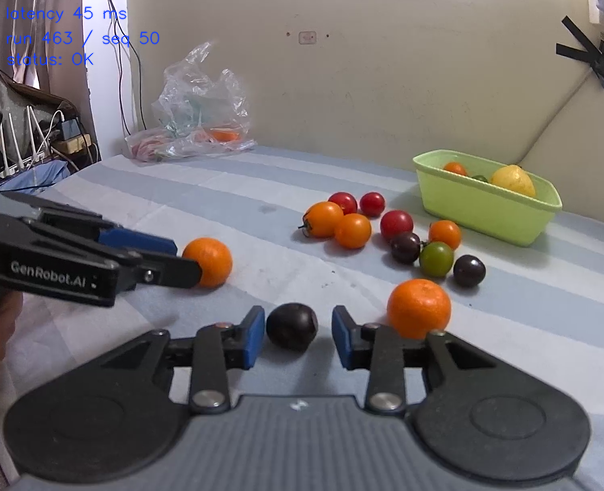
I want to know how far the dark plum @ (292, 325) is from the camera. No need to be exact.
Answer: 0.14 m.
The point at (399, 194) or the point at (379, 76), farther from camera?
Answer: It would be the point at (379, 76).
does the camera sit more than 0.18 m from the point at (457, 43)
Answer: yes
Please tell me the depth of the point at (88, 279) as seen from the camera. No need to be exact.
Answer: Around 0.10 m.
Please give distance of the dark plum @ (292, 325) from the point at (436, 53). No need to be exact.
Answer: Estimated: 0.46 m.
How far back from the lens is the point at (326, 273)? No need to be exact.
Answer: I'd say 0.23 m.
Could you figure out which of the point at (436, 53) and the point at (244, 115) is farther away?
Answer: The point at (244, 115) is the farther one.
